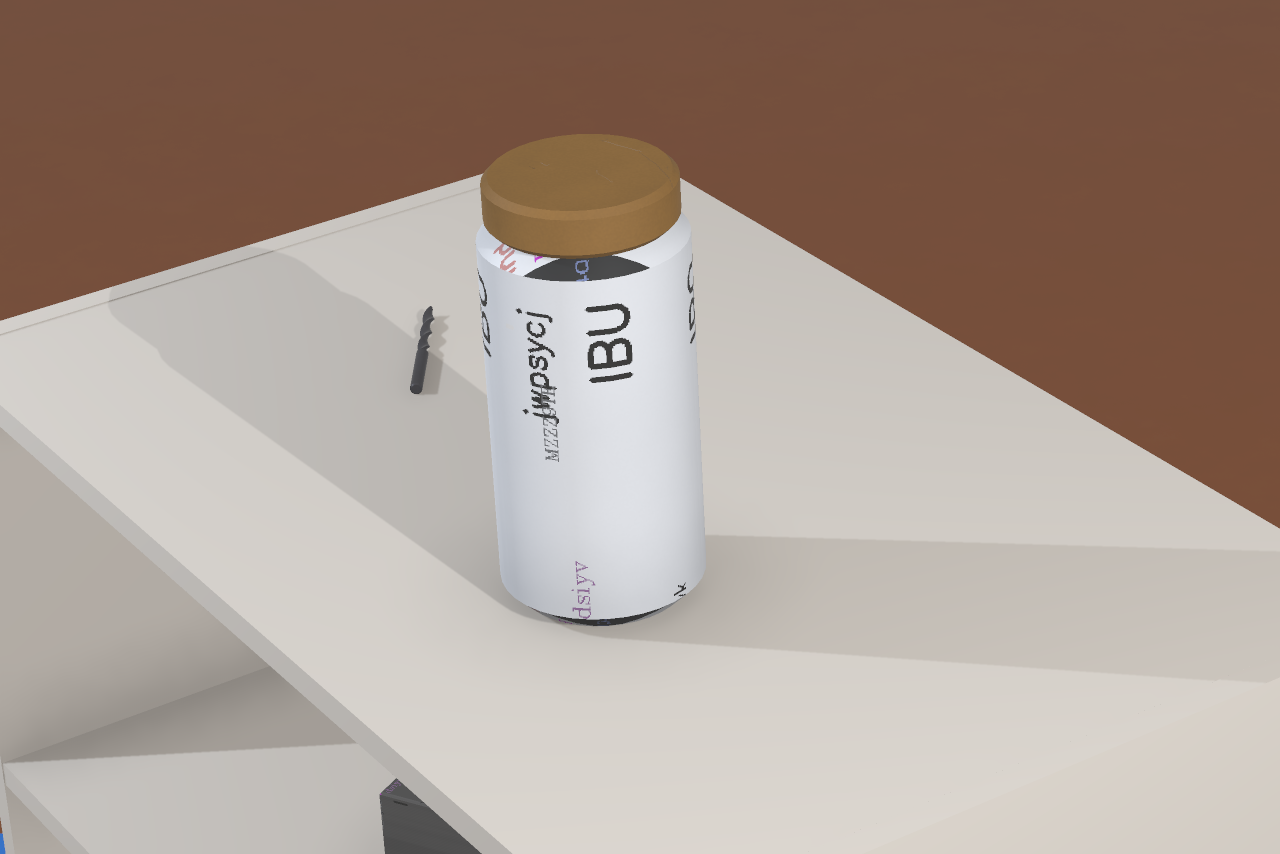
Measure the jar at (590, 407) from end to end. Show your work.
Actual size ≈ 14.6 cm
Opposite edges: (578, 134), (601, 625)
Apparent size = √((601 - 578)² + (625 - 134)²) = 492 px
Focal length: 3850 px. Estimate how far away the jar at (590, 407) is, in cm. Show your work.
Distance = focal length × actual size / apparent size = 3850 × 14.6 / 492 = 114.2 cm
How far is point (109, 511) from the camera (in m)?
1.242
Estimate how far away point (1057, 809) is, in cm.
108.0
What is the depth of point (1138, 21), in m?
4.433
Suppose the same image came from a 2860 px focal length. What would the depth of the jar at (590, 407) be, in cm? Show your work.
Distance = focal length × actual size / apparent size = 2860 × 14.6 / 492 = 84.9 cm
